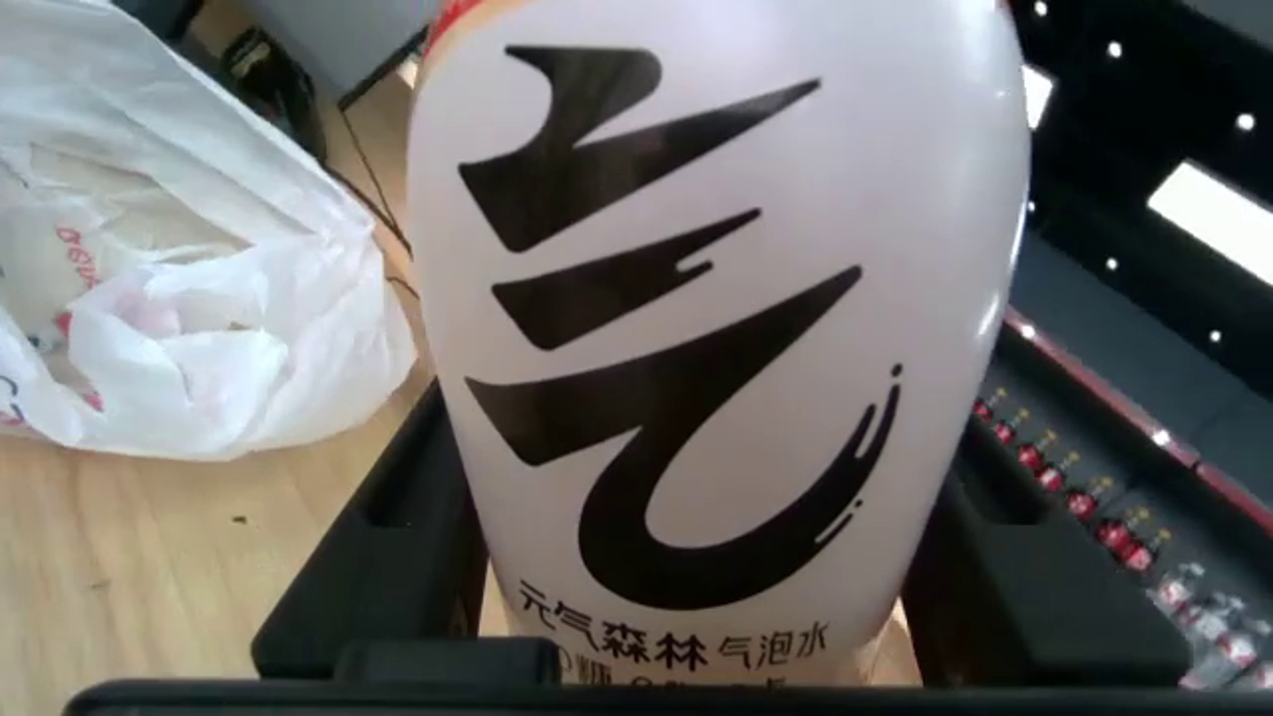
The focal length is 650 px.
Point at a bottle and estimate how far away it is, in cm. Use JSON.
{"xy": [701, 191], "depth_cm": 5.6}
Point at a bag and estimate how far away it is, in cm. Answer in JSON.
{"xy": [205, 331], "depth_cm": 31.2}
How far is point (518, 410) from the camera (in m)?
0.068
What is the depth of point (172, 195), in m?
0.434
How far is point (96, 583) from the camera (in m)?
0.228
